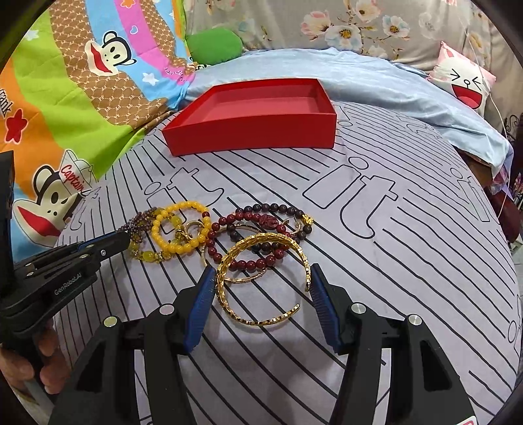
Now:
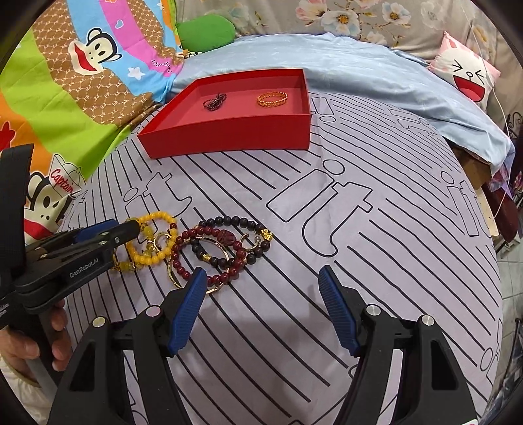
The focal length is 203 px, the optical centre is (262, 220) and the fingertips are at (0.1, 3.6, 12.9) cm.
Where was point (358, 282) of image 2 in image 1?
[397, 260]
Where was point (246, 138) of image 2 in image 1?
[273, 136]
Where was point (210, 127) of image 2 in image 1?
[238, 124]
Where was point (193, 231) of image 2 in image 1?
[231, 217]
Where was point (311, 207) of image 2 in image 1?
[345, 196]
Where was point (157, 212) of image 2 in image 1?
[185, 202]
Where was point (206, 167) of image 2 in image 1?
[235, 162]
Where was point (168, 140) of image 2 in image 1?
[194, 136]
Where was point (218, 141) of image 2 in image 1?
[245, 138]
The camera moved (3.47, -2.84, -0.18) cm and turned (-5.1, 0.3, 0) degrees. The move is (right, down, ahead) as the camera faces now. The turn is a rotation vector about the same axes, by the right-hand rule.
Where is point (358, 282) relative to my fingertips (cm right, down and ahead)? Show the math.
Match in image 1: (397, 260)
Lens distortion: large, but it mostly cancels out here
Without the rotation = (397, 260) rotated by (5.1, -0.3, 0) degrees = (394, 241)
Shift in y = 241 - 282 = -41 px
Pixels from centre = 241 - 220 = 21 px
Depth = (focal length × move down - pixels from centre × move ahead) / shift = (203 × (-2.84) - 21 × (-0.18)) / (-41) = (-576.52 - (-3.78)) / (-41) = -572.74 / (-41) = 14.0 cm
Right of the camera ≈ 7.5 cm
Down from the camera ≈ 4.8 cm
Offset = (right, down, depth) - fingertips = (7.5, 4.8, 14.0) - (0.1, 3.6, 12.9) = (7.4, 1.2, 1.1) cm
Between the fingers? no
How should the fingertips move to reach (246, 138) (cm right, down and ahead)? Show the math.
Match in image 1: (273, 136)
Lens distortion: too large to triangulate
Depth ≈ 23.2 cm
Right of the camera ≈ -2.0 cm
Down from the camera ≈ -10.0 cm
Offset = (right, down, depth) - fingertips = (-2.0, -10.0, 23.2) - (0.1, 3.6, 12.9) = (-2.1, -13.6, 10.3) cm
Between the fingers? no
